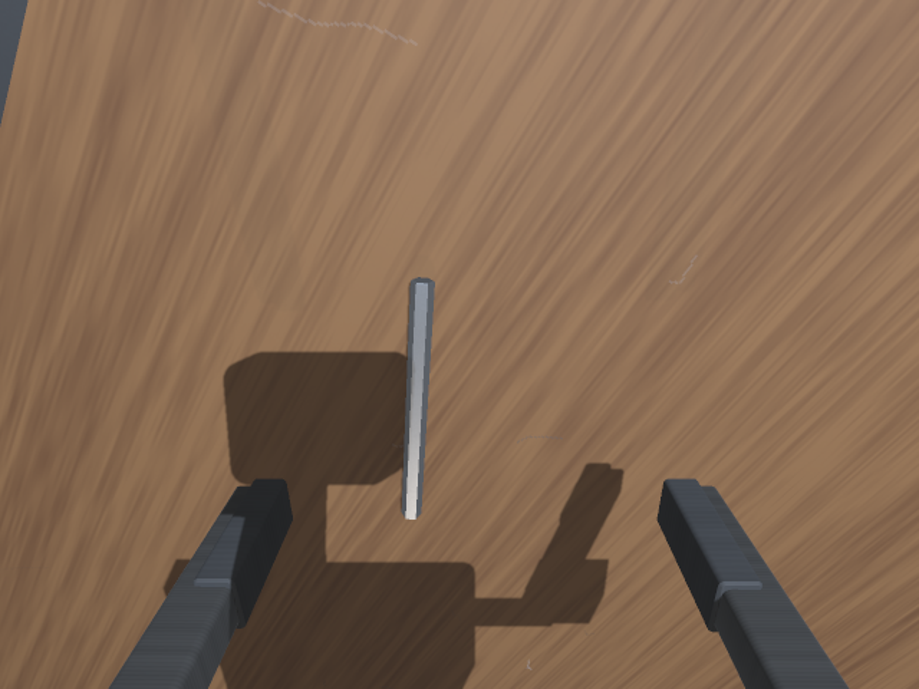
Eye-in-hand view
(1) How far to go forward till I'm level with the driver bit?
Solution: 3.2 cm.
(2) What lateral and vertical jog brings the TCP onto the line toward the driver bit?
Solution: Left by 1.6 cm and up by 1.1 cm.
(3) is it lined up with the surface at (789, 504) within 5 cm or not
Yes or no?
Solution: No.
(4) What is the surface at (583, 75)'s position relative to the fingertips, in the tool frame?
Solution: Right by 2.5 cm, up by 9.4 cm and forward by 3.7 cm.
